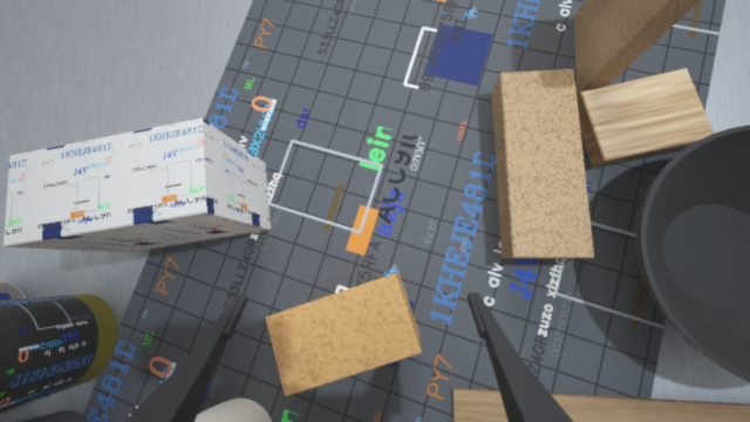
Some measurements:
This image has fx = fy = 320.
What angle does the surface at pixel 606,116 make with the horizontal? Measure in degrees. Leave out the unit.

0

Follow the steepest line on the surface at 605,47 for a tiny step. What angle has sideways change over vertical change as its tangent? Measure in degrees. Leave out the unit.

0

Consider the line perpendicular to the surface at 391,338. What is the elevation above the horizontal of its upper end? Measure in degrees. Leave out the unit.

90

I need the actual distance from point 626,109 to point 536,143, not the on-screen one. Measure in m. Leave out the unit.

0.068

